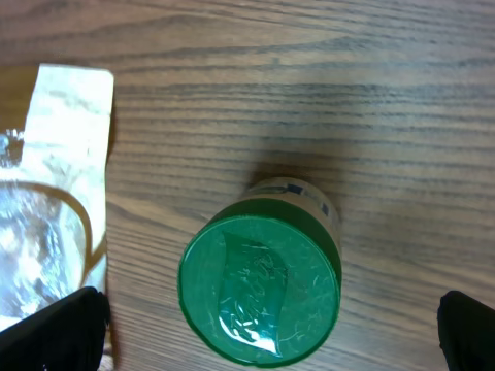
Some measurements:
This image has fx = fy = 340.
- Would the green cap at (260, 268) have to shift right in the image to move horizontally toward the packet at (31, 111)?
- no
- To slide the packet at (31, 111) away from the centre of the photo, which side of it should I push, right or left?
- right
- If you ran a tape measure from the lens to each object, which of the green cap at (260, 268) or the packet at (31, 111) would give the smaller reading?
- the green cap
